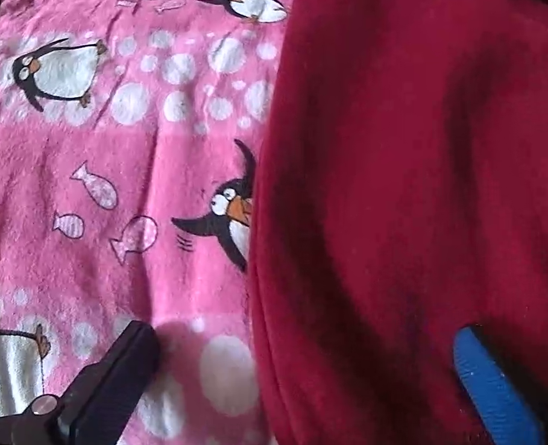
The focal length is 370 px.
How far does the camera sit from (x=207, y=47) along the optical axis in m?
0.168

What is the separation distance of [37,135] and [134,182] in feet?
0.184

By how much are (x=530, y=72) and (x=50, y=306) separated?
0.266 meters

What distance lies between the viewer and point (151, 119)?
14.7cm

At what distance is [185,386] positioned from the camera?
104 mm

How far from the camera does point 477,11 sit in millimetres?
184

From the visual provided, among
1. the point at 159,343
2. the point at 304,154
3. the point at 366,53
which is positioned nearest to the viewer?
the point at 159,343

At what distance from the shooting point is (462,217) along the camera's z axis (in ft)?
0.416

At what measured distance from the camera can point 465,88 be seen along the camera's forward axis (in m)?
0.153

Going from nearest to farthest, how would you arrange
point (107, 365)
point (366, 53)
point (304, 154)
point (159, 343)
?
point (107, 365) < point (159, 343) < point (304, 154) < point (366, 53)

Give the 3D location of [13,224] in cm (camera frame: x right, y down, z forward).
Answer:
(-10.1, 0.1, 11.8)

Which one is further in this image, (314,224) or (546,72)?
(546,72)

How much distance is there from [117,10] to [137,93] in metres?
0.076

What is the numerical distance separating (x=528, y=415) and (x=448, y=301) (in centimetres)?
5.9

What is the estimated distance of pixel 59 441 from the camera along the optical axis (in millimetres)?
58

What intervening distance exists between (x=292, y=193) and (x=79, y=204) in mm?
81

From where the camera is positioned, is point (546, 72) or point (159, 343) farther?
point (546, 72)

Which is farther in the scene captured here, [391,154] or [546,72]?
[546,72]

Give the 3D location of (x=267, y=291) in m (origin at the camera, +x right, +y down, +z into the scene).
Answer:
(-0.002, 0.021, 0.111)

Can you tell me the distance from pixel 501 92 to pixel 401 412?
16.3 centimetres

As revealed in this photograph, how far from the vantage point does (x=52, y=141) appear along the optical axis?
13.7 centimetres

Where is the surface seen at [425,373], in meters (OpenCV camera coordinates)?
(0.048, 0.049, 0.106)

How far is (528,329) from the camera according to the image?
108 millimetres
